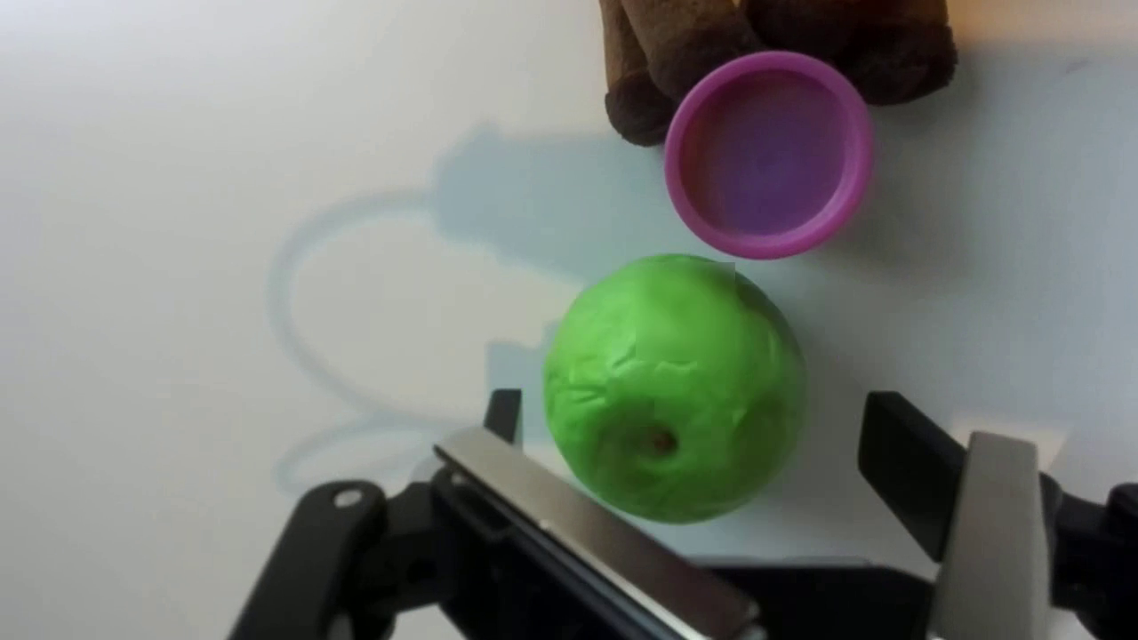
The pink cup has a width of 4.8 centimeters.
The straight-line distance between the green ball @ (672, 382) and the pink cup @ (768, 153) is 6.2 centimeters.
